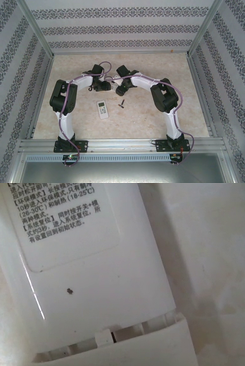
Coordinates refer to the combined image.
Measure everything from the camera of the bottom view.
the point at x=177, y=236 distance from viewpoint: 10.0 centimeters
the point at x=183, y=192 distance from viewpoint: 9.9 centimeters
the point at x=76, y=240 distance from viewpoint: 8.0 centimeters
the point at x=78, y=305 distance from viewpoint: 8.1 centimeters
